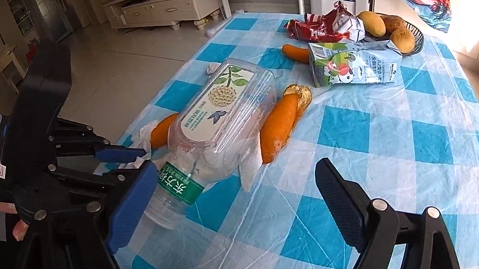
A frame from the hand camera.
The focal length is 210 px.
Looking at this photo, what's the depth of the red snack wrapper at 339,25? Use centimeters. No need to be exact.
28 cm

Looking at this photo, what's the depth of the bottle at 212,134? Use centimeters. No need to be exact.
16 cm

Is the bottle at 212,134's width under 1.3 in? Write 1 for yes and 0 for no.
0

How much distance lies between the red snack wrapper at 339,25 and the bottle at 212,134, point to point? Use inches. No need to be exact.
10 in

